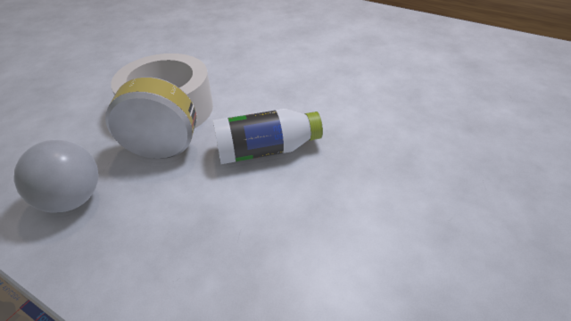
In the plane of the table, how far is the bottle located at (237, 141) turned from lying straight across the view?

14°.

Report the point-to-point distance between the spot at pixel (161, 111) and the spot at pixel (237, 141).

7.7cm.

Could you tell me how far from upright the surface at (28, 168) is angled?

56°.

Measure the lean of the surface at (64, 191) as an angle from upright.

12°.

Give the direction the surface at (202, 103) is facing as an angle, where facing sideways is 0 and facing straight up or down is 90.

0°.

